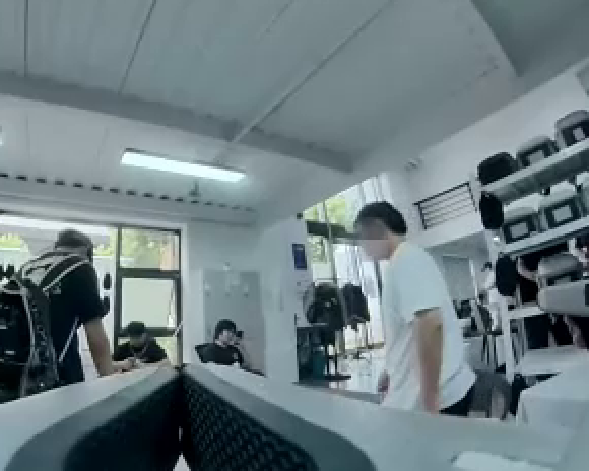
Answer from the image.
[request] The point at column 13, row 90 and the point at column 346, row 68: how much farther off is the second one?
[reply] Roughly 3.0 ft
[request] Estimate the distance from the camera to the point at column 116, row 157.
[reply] Roughly 9.4 ft
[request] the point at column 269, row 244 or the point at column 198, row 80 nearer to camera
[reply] The point at column 198, row 80
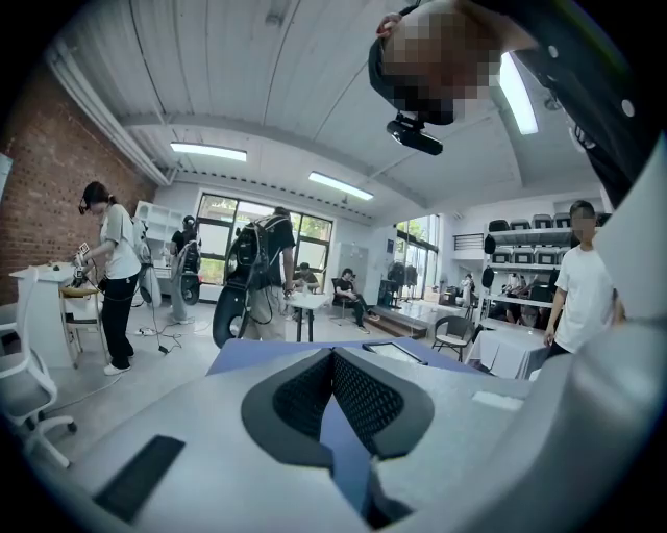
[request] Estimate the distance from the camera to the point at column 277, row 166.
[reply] Roughly 8.8 ft
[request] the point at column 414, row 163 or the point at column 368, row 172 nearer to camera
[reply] The point at column 414, row 163
